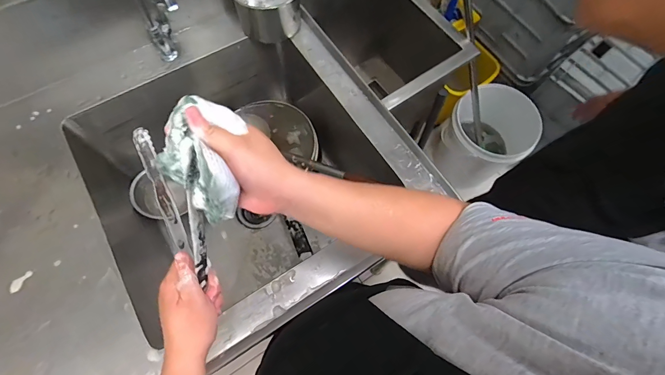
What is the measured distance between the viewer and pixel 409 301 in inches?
11.96

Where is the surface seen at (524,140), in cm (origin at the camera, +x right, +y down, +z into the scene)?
(73.5, -18.1, 130.8)

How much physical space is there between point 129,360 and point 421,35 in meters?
1.197

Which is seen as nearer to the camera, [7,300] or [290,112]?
[7,300]

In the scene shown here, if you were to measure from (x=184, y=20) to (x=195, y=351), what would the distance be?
0.705m

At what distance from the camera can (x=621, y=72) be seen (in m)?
1.097

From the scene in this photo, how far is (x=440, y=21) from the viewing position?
1081 mm

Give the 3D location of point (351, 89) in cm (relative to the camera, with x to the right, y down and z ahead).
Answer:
(4.1, -21.2, 74.1)

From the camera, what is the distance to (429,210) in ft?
1.267

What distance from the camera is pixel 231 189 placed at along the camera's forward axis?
0.300 m

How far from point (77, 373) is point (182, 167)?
45.2 centimetres

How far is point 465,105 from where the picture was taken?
4.244ft

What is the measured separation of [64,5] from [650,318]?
901mm

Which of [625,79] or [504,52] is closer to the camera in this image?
[625,79]

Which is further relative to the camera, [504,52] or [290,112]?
[504,52]

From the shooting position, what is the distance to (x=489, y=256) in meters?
0.290

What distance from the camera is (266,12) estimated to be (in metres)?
0.734

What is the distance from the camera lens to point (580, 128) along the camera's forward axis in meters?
0.666

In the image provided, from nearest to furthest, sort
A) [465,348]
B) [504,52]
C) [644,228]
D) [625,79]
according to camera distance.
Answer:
[465,348] → [644,228] → [625,79] → [504,52]

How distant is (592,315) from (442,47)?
1.100 metres

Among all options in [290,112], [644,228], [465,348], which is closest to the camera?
[465,348]

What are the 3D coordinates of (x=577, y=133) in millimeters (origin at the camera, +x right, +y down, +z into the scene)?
(485, -108, 674)

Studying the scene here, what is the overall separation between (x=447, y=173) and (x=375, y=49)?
58.7 centimetres
